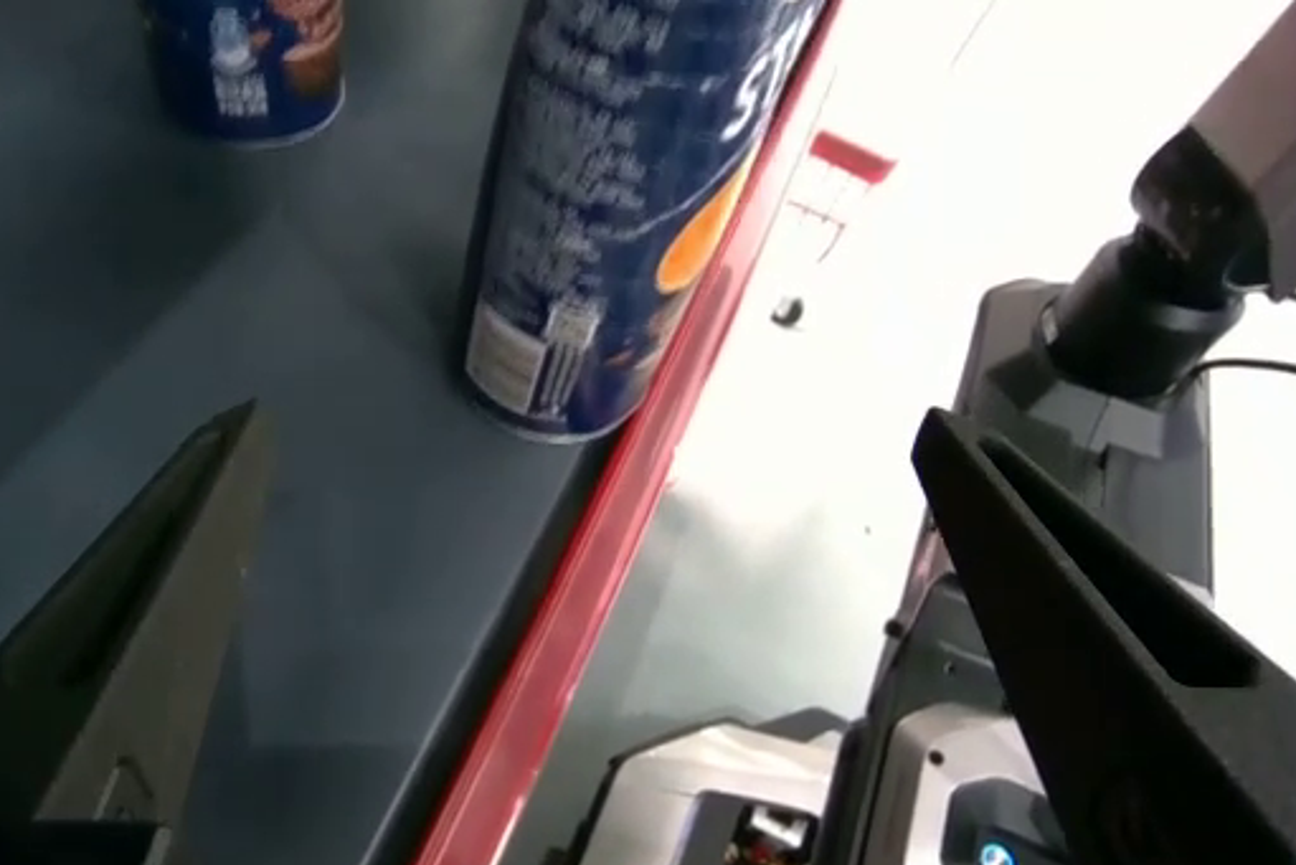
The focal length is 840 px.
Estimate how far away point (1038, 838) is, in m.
0.39
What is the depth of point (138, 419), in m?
0.23
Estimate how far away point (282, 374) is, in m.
0.25
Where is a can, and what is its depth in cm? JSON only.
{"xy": [648, 77], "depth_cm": 16.6}
